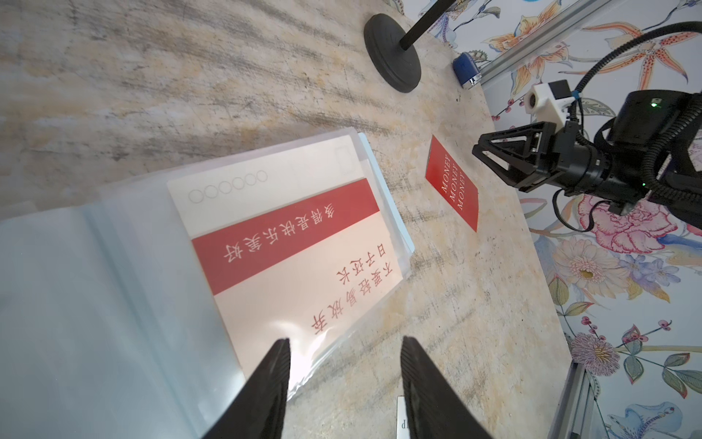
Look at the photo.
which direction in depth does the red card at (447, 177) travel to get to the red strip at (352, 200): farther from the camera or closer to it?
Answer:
closer
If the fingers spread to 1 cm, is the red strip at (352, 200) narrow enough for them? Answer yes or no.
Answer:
no
